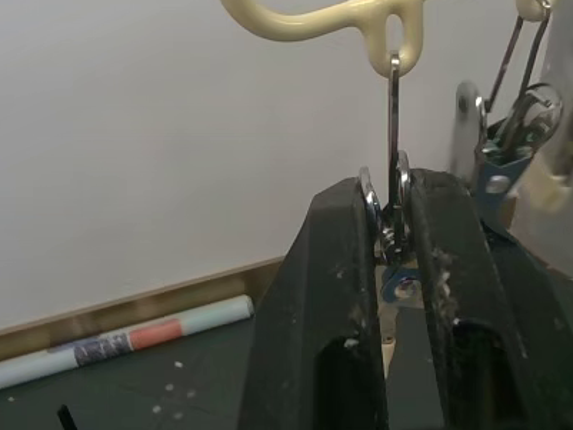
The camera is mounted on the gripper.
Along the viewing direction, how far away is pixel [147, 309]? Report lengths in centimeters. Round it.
109 cm.
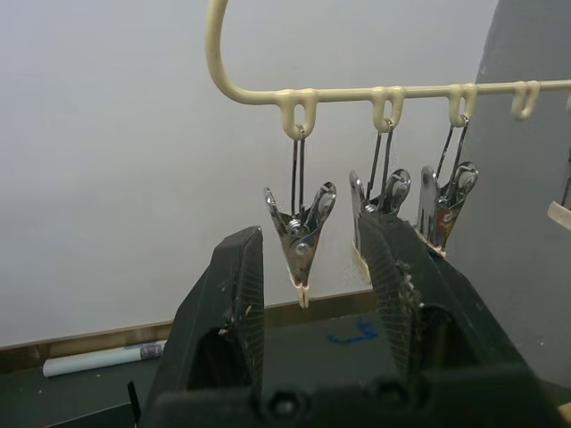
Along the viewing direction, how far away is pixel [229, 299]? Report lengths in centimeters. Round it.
7 cm.
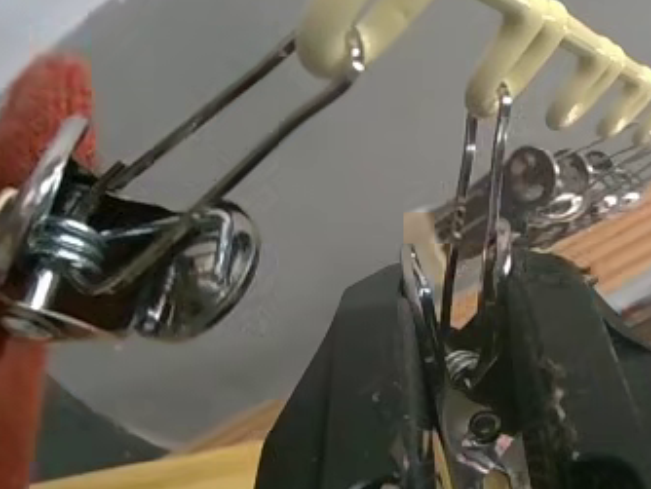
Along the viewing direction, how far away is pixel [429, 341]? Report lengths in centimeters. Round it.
9 cm.
